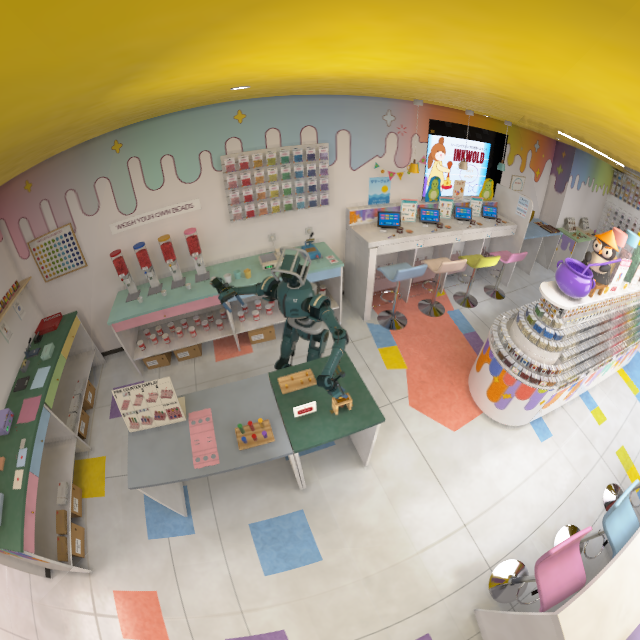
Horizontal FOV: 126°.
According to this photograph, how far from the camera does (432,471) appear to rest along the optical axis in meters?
2.098

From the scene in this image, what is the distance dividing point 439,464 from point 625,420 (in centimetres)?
277.6

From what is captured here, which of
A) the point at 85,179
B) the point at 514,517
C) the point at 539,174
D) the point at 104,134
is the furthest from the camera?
the point at 539,174

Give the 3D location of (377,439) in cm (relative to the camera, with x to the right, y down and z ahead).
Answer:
(50.4, 104.8, 237.7)

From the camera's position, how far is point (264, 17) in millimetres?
285

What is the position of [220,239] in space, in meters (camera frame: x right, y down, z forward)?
(-1.061, -0.858, 2.904)

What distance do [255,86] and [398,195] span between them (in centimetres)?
245.6

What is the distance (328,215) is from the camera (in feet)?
10.424

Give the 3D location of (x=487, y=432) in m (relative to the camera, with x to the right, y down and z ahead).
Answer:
(1.591, 1.068, 2.311)

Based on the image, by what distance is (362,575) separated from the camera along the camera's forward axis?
149.6 centimetres

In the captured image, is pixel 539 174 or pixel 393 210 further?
pixel 539 174

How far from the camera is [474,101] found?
141.9cm

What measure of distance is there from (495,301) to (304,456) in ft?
11.403

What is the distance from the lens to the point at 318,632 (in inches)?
45.49

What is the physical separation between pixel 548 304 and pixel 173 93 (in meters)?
2.828

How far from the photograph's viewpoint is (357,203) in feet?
10.492

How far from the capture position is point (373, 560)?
158.1 cm

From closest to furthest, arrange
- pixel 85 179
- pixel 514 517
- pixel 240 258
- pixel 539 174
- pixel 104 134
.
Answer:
1. pixel 514 517
2. pixel 104 134
3. pixel 85 179
4. pixel 240 258
5. pixel 539 174

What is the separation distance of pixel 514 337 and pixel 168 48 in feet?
9.125

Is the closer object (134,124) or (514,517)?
(514,517)

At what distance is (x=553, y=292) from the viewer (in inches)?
71.04

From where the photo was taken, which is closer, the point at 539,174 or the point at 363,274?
the point at 363,274

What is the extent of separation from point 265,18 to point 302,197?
268.1 cm
